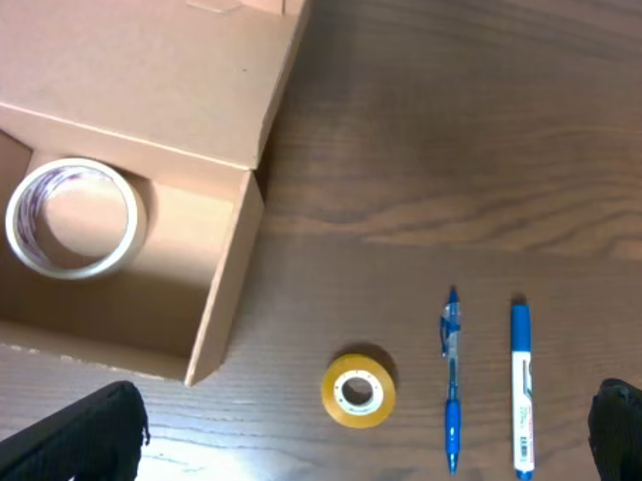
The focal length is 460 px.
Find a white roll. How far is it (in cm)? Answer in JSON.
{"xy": [64, 171], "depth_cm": 34.7}
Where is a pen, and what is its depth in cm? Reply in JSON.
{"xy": [450, 327], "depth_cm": 38.0}
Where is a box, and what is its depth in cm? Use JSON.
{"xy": [133, 82], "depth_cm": 28.9}
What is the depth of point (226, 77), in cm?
30.2
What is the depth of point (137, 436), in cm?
9.5
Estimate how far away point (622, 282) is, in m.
0.41
